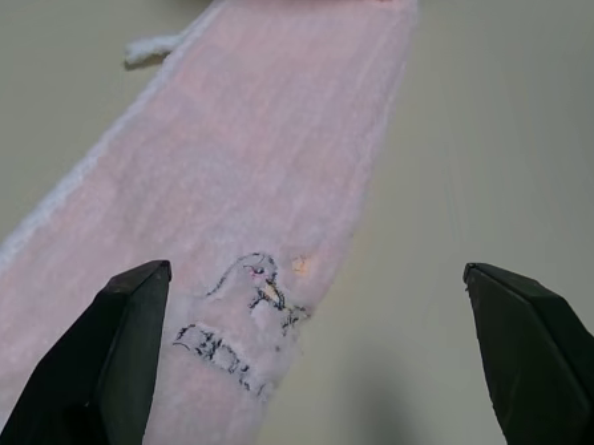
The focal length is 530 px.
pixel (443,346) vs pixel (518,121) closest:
Pixel (443,346).
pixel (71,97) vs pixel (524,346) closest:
Pixel (524,346).
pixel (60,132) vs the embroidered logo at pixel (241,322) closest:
The embroidered logo at pixel (241,322).
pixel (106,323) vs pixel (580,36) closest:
Pixel (106,323).
